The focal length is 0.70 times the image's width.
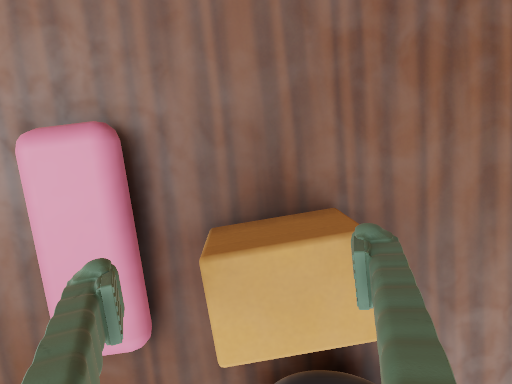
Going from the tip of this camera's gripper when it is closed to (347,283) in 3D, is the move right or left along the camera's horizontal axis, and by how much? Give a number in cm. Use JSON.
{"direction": "right", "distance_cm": 8.0}

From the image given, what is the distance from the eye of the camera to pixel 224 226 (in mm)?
356

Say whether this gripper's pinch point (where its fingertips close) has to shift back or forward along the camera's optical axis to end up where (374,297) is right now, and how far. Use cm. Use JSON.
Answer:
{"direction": "back", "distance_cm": 8.2}

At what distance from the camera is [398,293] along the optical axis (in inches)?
5.49

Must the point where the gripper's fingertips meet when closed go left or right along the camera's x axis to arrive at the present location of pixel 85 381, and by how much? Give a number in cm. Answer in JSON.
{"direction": "left", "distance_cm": 4.4}

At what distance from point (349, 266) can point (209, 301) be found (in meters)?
0.107

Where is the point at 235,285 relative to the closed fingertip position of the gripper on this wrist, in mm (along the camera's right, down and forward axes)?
(-4, 19, 40)

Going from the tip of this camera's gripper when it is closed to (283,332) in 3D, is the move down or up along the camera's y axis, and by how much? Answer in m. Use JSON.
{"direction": "down", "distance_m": 0.057}

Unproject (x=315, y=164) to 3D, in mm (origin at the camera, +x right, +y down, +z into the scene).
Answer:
(59, -27, 360)

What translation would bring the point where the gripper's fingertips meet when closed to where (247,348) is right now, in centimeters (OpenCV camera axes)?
(0.5, 6.9, 4.7)

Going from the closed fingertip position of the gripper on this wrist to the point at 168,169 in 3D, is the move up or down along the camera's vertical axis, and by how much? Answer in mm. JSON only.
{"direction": "up", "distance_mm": 71}

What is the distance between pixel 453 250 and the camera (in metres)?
0.378

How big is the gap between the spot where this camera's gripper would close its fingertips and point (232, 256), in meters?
0.039

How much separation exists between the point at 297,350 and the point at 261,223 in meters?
0.116

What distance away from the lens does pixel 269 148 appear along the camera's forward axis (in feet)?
1.168

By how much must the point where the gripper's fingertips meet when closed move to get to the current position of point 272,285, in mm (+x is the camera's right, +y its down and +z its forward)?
(23, 20, 42)

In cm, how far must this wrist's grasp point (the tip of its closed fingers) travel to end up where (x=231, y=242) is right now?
6.7

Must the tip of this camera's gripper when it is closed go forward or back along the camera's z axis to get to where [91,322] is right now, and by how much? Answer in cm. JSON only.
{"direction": "back", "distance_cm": 7.4}

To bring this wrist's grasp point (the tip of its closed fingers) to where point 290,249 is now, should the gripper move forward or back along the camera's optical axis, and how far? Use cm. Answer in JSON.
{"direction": "forward", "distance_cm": 3.9}

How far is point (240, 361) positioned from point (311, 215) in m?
0.141
